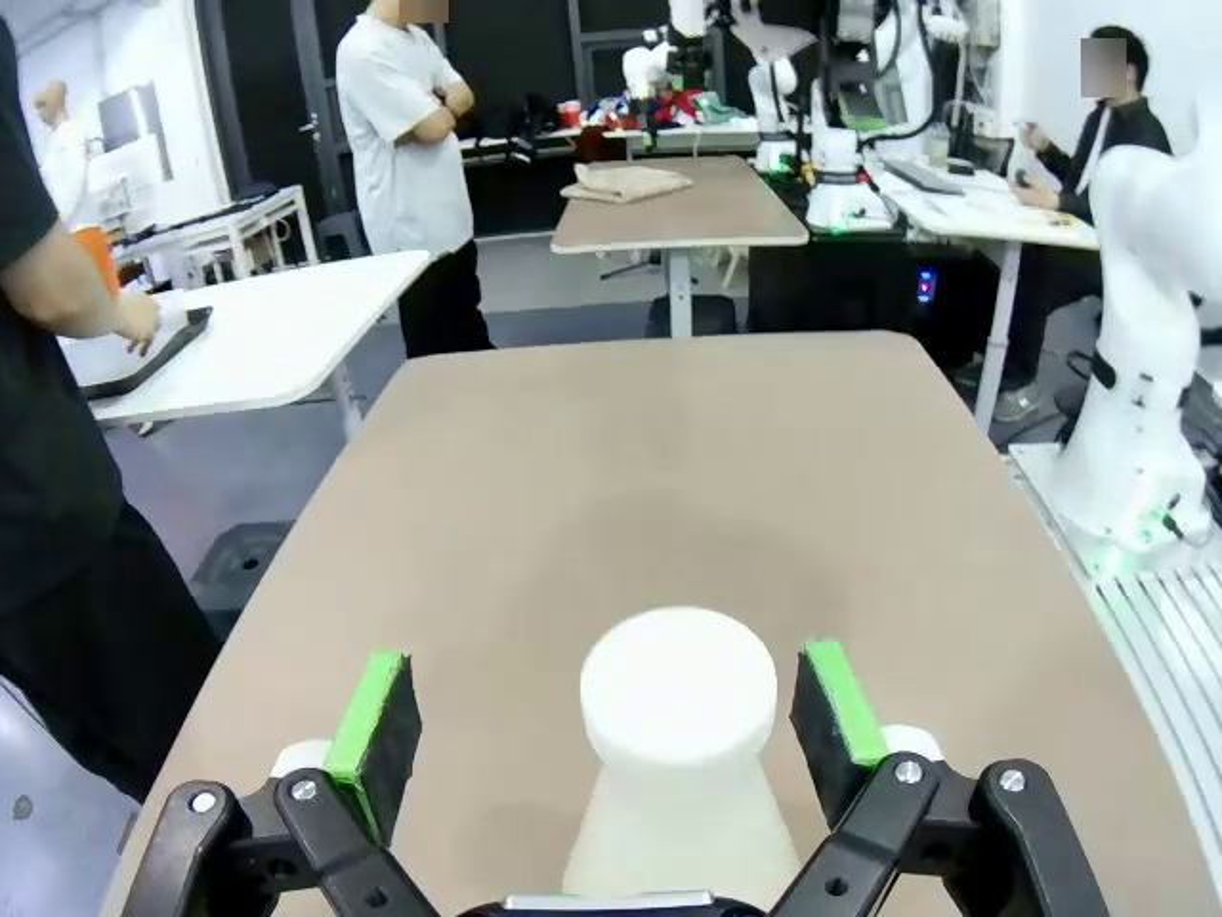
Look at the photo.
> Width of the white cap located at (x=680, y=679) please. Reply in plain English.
The real-world width of the white cap located at (x=680, y=679) is close to 5.1 cm.
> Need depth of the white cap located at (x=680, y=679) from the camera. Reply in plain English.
Measured from the camera, the white cap located at (x=680, y=679) is 17.3 cm away.
